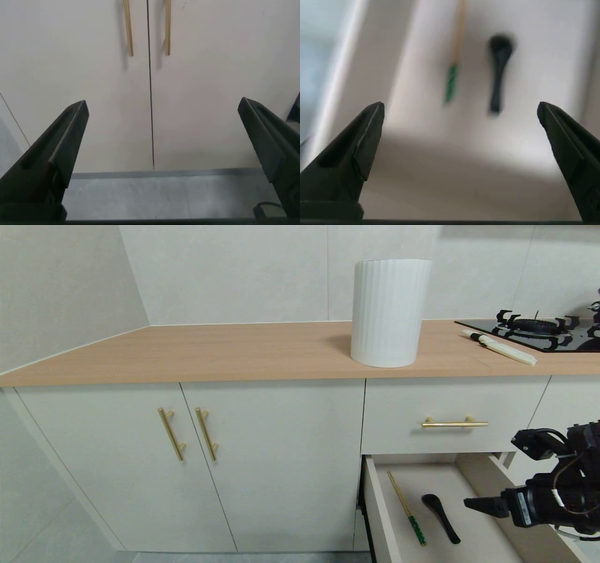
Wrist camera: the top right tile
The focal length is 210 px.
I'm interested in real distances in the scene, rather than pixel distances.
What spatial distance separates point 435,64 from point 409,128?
12.9 cm

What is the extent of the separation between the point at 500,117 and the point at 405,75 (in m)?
0.191

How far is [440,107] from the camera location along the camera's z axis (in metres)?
0.380

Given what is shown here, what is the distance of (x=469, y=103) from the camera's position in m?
0.376

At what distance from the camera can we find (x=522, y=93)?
0.361 metres

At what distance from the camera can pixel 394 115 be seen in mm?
373

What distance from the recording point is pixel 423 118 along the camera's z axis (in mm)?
377

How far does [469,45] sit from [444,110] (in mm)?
128

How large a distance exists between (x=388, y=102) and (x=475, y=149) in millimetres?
178

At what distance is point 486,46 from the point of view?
14.84 inches

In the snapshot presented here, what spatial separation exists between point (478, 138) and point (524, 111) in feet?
0.306

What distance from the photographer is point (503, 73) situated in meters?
0.366

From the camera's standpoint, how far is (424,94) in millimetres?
380

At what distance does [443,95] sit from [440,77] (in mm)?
36

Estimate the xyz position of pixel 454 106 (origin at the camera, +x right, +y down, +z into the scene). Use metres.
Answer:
(0.007, -0.011, 0.378)

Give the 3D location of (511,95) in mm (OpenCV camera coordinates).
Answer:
(110, -31, 366)

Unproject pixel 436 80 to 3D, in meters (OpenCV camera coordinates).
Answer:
(-0.027, -0.060, 0.383)

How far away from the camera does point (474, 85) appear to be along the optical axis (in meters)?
0.378
